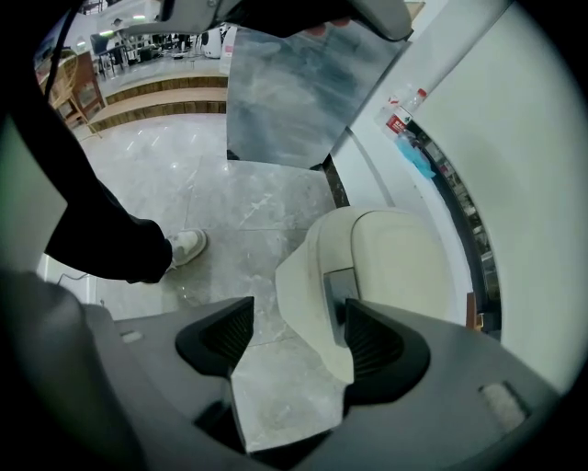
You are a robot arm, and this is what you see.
### Can you see a shoe?
Yes

